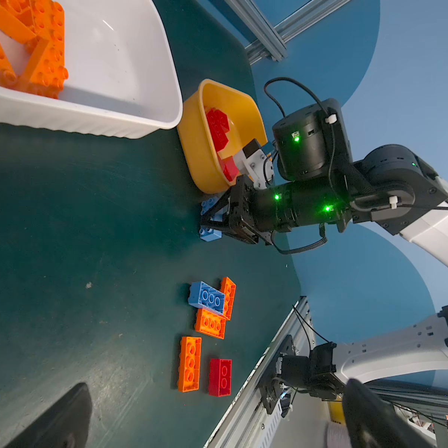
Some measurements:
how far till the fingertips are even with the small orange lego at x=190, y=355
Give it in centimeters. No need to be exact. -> About 18 centimeters.
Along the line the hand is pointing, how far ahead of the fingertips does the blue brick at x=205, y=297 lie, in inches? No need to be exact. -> About 9 inches.
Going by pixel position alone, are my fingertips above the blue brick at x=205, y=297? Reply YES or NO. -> NO.
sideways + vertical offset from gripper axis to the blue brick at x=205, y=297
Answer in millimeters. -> Left 18 millimeters / down 154 millimeters.
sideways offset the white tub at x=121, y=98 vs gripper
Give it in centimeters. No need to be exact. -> Left 12 centimeters.
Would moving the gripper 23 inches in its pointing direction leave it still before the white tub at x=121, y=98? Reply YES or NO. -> NO.
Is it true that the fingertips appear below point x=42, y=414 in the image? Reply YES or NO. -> NO.
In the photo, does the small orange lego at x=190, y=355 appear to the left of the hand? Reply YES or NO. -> YES.
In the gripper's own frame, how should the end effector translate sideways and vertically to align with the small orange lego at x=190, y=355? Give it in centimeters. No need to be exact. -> Left 4 centimeters / down 20 centimeters.
